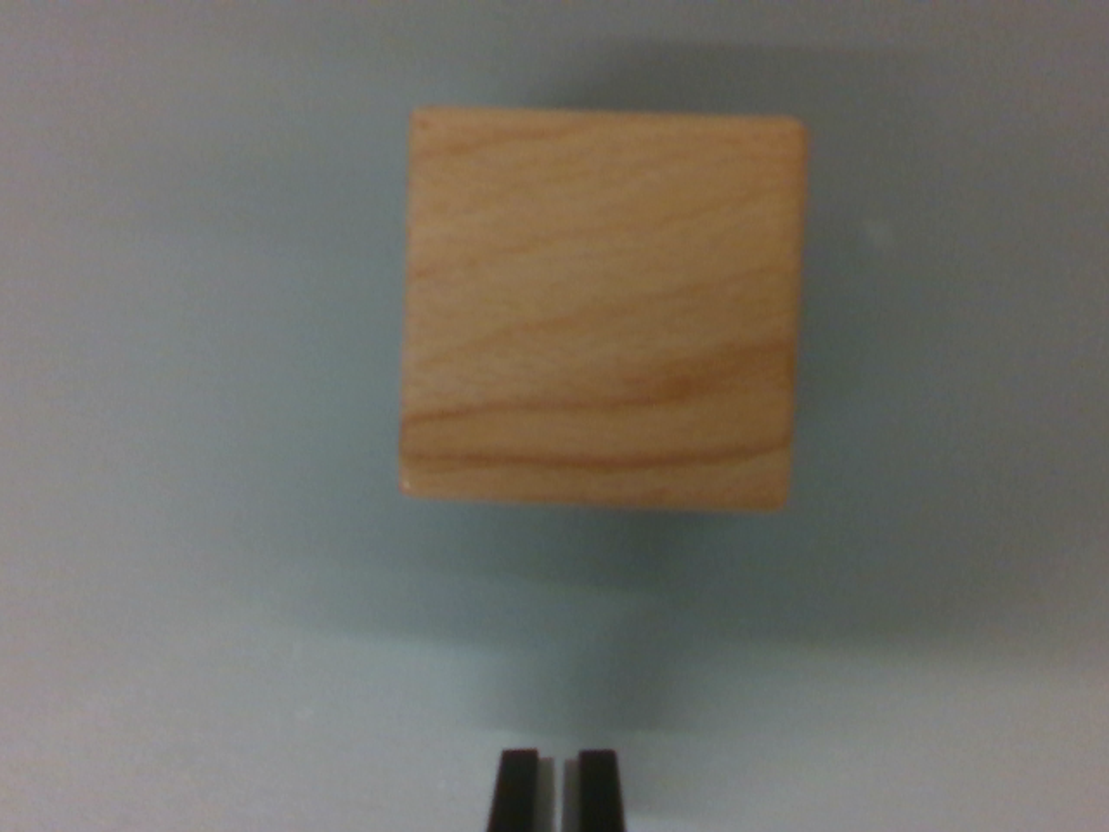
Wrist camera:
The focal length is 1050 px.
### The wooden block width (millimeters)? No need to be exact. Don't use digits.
Forty-three millimetres

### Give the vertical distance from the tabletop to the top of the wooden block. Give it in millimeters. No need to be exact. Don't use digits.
Forty-three millimetres

